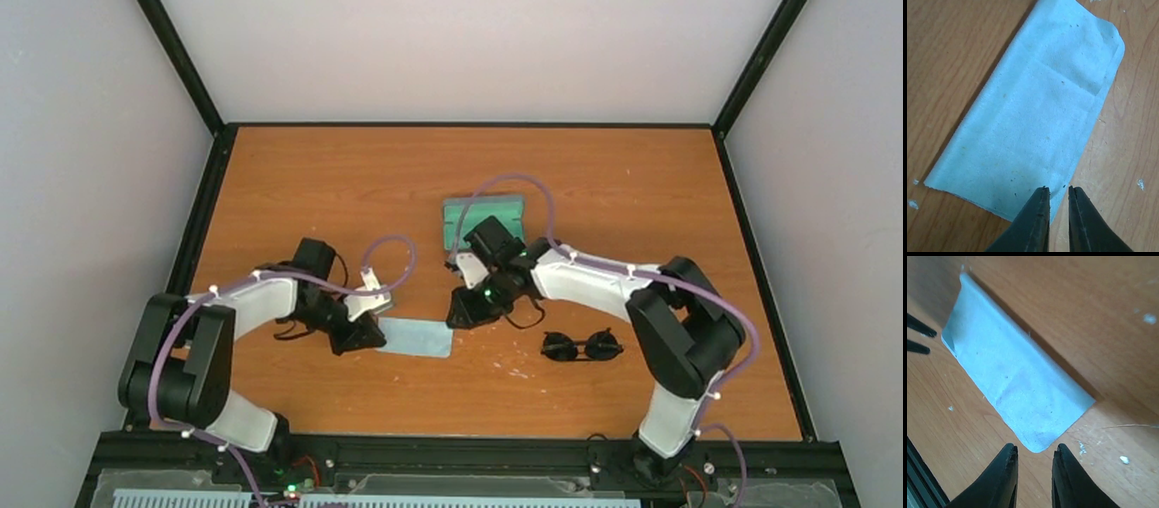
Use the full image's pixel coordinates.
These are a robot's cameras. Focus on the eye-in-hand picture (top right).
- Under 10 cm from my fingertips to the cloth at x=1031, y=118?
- Yep.
